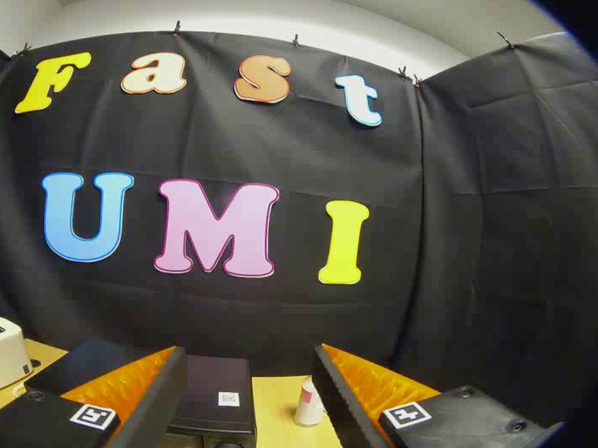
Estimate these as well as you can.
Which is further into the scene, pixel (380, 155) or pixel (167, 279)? Pixel (380, 155).
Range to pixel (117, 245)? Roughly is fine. Roughly 679 millimetres.
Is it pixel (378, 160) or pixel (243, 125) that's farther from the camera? Pixel (378, 160).
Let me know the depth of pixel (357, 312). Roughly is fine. Roughly 897 millimetres.
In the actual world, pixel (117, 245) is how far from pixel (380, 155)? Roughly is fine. Roughly 966 millimetres.
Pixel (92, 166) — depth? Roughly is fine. Roughly 669 millimetres.
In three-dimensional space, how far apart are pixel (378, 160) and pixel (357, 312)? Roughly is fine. Roughly 630 millimetres.
